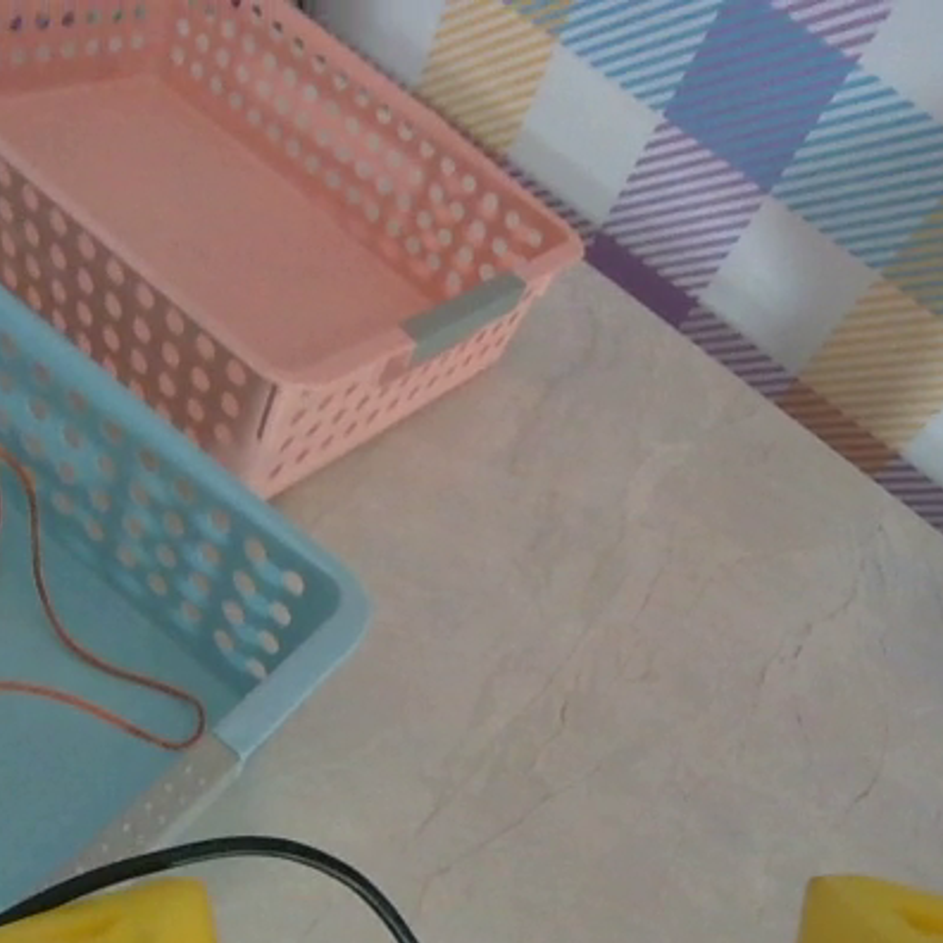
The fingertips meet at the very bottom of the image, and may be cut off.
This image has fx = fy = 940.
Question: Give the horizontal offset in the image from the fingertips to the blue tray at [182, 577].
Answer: 10.3 cm to the left

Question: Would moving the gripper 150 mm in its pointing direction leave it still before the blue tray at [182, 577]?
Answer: yep

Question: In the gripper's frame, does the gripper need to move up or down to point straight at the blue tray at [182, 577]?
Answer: down

